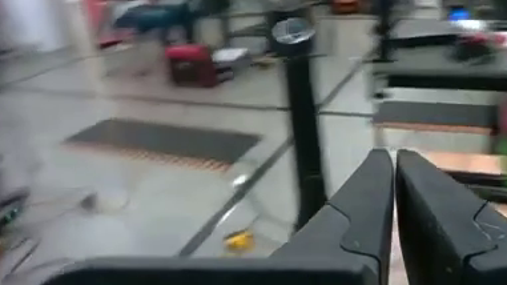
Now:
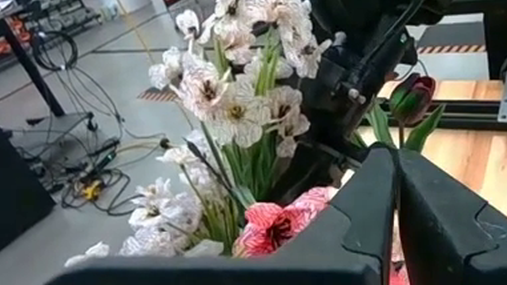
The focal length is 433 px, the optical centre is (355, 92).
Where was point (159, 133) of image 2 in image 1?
[84, 187]
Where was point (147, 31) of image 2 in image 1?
[69, 73]
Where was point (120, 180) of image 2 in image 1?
[25, 242]
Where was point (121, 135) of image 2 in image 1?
[33, 186]
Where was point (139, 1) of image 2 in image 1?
[61, 41]
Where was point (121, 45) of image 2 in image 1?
[38, 85]
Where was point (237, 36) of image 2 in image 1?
moved
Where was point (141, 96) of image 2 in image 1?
[60, 144]
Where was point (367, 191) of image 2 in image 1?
on the gripper
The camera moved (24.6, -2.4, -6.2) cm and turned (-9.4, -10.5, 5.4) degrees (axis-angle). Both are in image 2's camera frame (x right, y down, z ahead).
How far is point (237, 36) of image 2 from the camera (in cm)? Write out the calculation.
In image 1: it moved, so can't triangulate
Depth ≈ 23.3 cm
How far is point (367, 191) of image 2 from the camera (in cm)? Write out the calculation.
In image 1: it moves with the camera, so can't triangulate
Depth ≈ 8.1 cm
